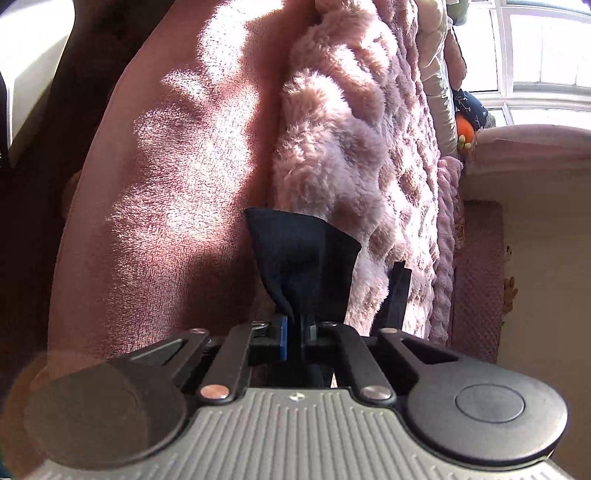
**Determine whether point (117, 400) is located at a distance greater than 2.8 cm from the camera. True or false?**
true

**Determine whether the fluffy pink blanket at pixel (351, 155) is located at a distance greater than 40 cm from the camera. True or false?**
false

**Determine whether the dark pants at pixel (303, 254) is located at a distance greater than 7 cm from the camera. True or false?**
true

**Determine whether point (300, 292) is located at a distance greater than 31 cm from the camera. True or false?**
false

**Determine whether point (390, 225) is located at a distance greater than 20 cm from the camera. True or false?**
true

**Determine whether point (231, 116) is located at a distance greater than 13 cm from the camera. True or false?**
true

